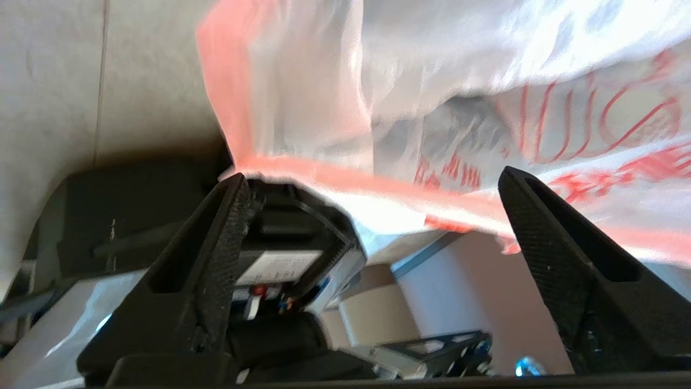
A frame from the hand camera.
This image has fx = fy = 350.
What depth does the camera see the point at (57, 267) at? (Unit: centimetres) 37.1 cm
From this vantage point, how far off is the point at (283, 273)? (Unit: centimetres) 49.9 cm
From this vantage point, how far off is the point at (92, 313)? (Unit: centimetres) 37.9 cm
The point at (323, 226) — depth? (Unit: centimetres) 46.4 cm
